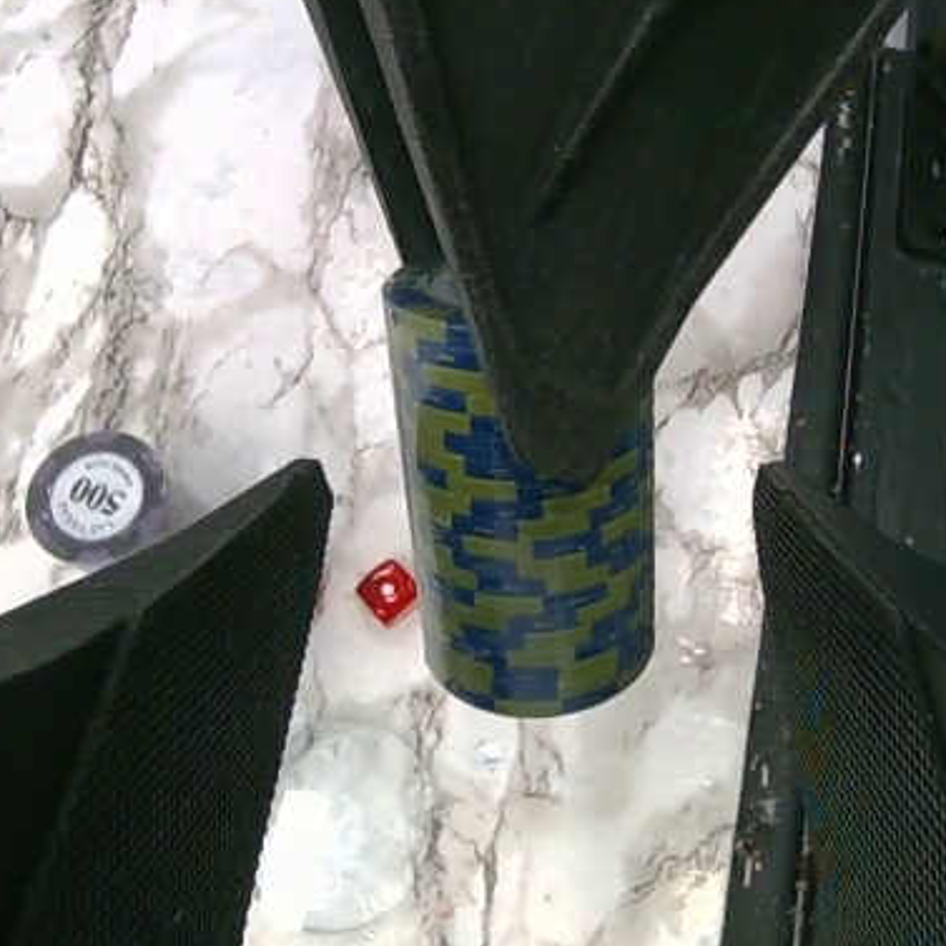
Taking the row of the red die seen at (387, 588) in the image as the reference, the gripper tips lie above it.
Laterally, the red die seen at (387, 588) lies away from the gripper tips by 0.06 m left.
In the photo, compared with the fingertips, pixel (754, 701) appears lower.
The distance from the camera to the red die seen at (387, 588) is 0.33 m.
